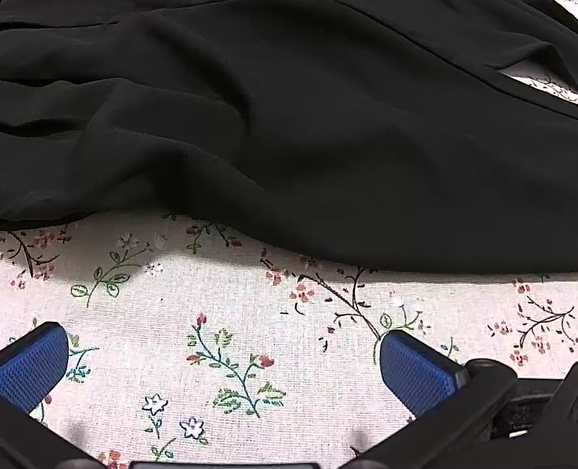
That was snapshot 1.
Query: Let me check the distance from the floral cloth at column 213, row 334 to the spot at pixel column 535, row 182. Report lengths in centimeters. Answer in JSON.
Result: {"answer_cm": 19.6}
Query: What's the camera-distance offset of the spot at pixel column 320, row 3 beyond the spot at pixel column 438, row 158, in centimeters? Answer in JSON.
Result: {"answer_cm": 5.0}
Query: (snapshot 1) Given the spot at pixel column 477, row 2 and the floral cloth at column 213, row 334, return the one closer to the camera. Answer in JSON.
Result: {"answer": "floral cloth at column 213, row 334"}
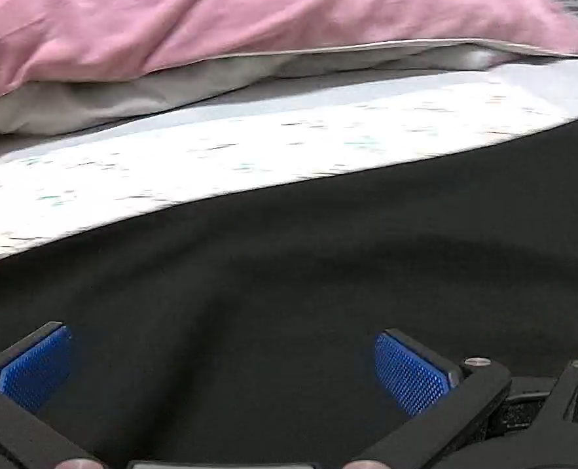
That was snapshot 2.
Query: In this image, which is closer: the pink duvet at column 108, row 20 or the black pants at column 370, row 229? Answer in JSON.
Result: {"answer": "black pants"}
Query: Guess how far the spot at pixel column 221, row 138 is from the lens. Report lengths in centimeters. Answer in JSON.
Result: {"answer_cm": 43.7}
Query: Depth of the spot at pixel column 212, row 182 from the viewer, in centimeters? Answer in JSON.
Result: {"answer_cm": 37.1}
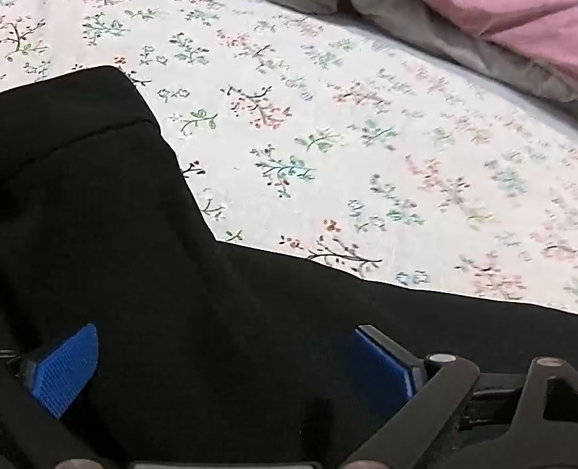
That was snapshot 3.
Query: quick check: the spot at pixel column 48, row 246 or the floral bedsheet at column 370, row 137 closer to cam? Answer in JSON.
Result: {"answer": "spot at pixel column 48, row 246"}
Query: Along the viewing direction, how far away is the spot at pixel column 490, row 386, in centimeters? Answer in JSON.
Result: {"answer_cm": 9.4}
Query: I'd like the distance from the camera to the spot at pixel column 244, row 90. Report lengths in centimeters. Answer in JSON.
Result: {"answer_cm": 34.8}
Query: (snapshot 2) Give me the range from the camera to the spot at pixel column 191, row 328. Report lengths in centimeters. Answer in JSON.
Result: {"answer_cm": 22.3}
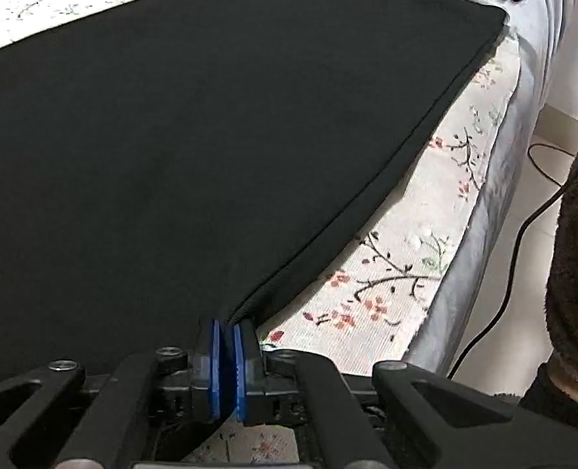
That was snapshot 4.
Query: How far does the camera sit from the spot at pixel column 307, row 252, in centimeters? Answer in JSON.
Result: {"answer_cm": 19.5}
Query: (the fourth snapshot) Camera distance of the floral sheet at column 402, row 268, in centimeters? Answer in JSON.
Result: {"answer_cm": 20.7}
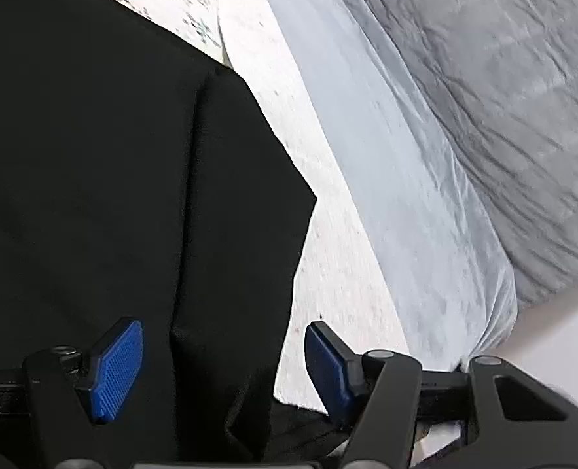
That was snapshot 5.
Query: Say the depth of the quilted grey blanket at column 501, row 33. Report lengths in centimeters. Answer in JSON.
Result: {"answer_cm": 91.3}
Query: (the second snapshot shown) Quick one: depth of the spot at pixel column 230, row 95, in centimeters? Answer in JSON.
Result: {"answer_cm": 52.3}
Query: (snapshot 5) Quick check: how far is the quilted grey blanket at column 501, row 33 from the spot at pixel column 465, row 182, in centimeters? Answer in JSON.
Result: {"answer_cm": 34.0}
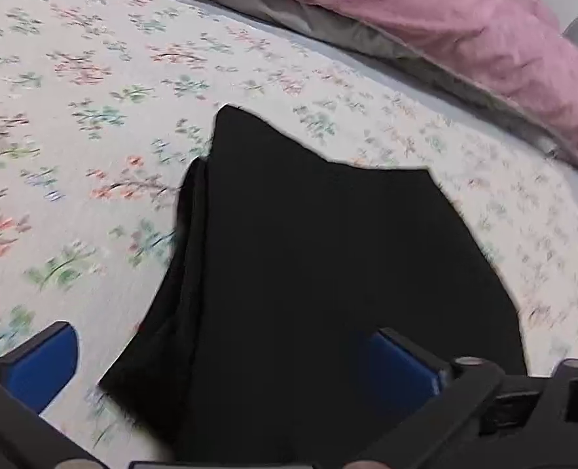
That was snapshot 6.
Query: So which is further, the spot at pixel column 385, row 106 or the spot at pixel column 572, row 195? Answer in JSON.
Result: {"answer": "spot at pixel column 572, row 195"}
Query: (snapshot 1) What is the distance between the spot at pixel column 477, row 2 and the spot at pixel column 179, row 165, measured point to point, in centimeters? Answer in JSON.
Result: {"answer_cm": 37.5}
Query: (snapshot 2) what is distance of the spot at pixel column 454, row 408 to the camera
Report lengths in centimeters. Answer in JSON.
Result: {"answer_cm": 8.1}
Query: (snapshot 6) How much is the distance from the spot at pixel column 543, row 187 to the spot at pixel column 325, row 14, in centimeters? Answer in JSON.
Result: {"answer_cm": 38.6}
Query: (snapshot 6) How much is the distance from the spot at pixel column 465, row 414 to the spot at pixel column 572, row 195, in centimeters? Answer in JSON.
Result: {"answer_cm": 74.4}
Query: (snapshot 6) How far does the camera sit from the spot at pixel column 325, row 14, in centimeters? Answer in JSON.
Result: {"answer_cm": 59.3}
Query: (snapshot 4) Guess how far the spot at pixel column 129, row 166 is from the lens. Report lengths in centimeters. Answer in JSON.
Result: {"answer_cm": 21.6}
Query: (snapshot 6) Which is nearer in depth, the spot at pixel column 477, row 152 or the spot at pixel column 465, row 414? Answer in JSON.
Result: {"answer": "spot at pixel column 465, row 414"}
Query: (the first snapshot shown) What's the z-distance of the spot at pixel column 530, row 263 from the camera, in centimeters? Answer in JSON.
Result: {"answer_cm": 22.4}
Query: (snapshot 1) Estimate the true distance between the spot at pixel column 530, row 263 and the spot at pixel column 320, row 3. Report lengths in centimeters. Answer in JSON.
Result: {"answer_cm": 21.1}
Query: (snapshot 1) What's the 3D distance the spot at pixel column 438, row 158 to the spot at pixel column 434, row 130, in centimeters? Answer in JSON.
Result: {"answer_cm": 2.2}
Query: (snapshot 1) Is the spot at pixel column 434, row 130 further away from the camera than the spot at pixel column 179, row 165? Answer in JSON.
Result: {"answer": true}
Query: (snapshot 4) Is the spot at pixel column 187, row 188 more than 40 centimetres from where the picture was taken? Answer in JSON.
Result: {"answer": false}
